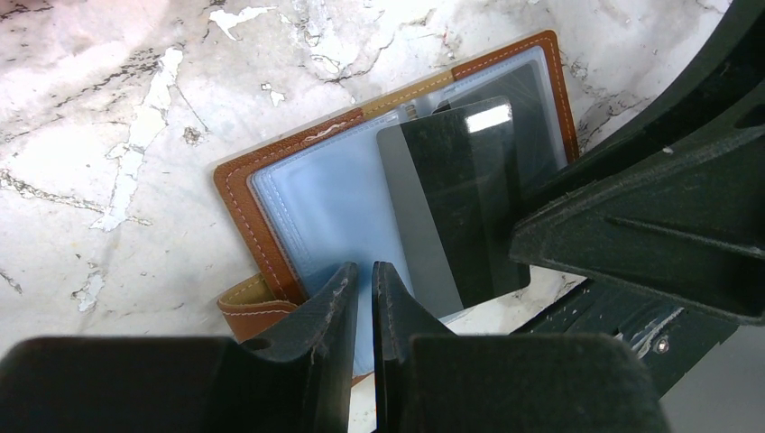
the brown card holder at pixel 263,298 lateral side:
left
